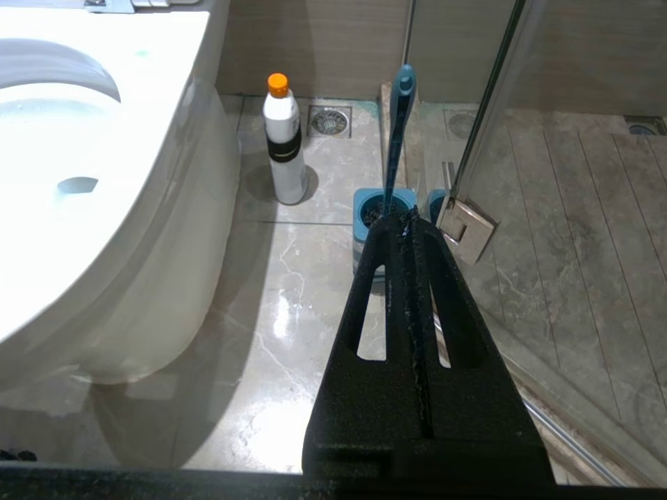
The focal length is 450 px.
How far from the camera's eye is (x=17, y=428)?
674 mm

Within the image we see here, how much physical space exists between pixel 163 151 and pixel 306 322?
0.392 metres

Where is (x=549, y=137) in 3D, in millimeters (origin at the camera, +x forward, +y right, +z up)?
(350, 176, 92)

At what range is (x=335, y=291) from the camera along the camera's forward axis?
775 mm

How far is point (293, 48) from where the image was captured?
89.0 centimetres

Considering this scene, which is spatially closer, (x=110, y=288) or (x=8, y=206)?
(x=110, y=288)

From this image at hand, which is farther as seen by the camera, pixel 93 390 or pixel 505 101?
pixel 93 390

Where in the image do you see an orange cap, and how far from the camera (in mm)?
(278, 85), 663 mm

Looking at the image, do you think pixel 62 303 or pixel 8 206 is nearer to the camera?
pixel 62 303

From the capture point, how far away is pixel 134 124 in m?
0.446

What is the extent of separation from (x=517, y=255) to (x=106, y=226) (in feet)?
1.311

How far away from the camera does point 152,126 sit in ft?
1.460

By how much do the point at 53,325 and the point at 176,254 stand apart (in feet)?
0.851

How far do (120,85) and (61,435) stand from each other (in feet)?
1.690

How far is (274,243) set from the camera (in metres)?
0.812

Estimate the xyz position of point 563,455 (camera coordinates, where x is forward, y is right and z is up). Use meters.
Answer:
(0.608, 0.326, -0.291)

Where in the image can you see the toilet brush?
(398, 124)

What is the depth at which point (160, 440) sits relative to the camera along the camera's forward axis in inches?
26.01

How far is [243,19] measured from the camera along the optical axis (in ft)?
2.773
